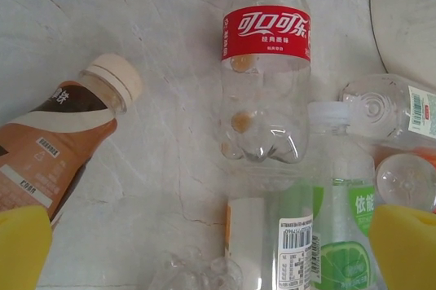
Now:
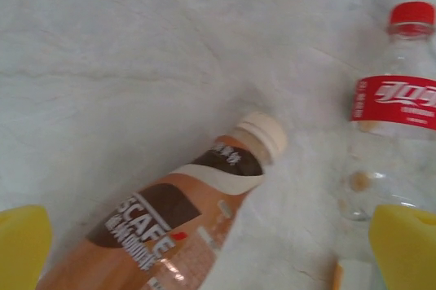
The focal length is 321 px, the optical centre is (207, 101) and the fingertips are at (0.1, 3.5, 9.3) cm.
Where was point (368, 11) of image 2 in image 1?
out of view
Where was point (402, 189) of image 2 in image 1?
[279, 121]
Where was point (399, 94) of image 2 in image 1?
[257, 24]
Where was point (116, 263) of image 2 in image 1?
out of view
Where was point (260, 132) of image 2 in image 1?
[107, 73]
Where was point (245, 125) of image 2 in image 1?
[92, 67]
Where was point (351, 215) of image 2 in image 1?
[232, 155]
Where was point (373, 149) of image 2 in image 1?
[249, 87]
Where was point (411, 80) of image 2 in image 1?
[267, 9]
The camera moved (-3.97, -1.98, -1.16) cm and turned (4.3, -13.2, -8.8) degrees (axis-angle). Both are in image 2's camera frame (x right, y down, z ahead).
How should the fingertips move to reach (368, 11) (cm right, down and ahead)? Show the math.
Match in image 1: out of view, so can't triangulate
Depth ≈ 26.3 cm
Right of the camera ≈ 13.4 cm
Down from the camera ≈ -7.4 cm
From the fingertips = (right, down, depth) - fingertips = (13.4, -7.4, 26.3) - (0.1, 3.5, 9.3) = (13.3, -10.9, 17.0) cm
If I closed now, would that point be between the fingertips? no
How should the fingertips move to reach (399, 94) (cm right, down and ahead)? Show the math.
Match in image 1: (257, 24)
Lens distortion: small
Corrected for the turn = (257, 24) rotated by (-4.3, 13.2, 8.8) degrees = (346, 60)
Disparity in x = 346 - 399 = -53 px
Pixels from centre = 346 - 207 = 139 px
Depth = (focal length · move right - pixels from centre · move ahead) / disparity = (321 · (-3.97) - 139 · (-1.16)) / (-53) = (-1274.37 - (-161.24)) / (-53) = -1113.13 / (-53) = 21.0 cm
Right of the camera ≈ 12.8 cm
Down from the camera ≈ -0.5 cm
From the fingertips = (right, down, depth) - fingertips = (12.8, -0.5, 21.0) - (0.1, 3.5, 9.3) = (12.7, -4.0, 11.7) cm
If I closed now, would that point be between the fingertips? no
